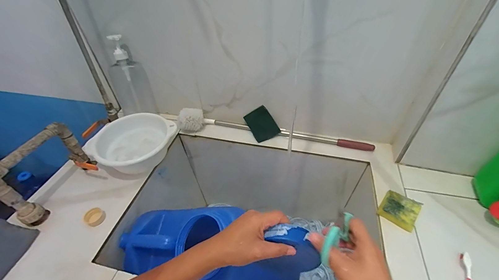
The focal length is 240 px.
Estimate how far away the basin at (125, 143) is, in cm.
67.8
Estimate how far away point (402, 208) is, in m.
0.536
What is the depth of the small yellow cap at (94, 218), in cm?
56.5
